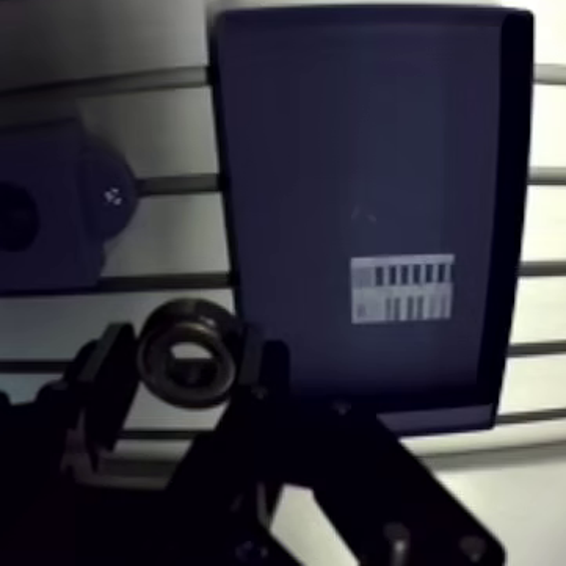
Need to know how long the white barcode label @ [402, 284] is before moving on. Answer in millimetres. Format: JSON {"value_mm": 50}
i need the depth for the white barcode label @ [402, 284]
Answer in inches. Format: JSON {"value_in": 11.4}
